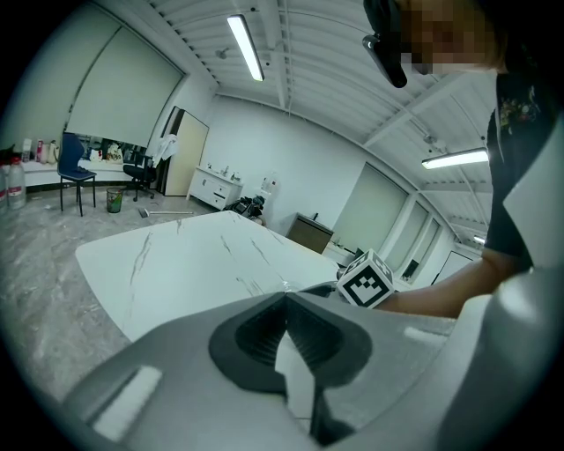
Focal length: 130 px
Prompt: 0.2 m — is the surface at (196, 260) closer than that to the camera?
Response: no

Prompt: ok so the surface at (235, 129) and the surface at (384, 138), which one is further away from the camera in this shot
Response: the surface at (235, 129)

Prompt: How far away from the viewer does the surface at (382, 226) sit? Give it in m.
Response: about 2.99 m

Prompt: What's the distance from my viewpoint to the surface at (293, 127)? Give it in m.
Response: about 2.65 m

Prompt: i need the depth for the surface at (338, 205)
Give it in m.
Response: about 2.93 m

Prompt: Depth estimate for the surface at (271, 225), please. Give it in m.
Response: about 3.17 m

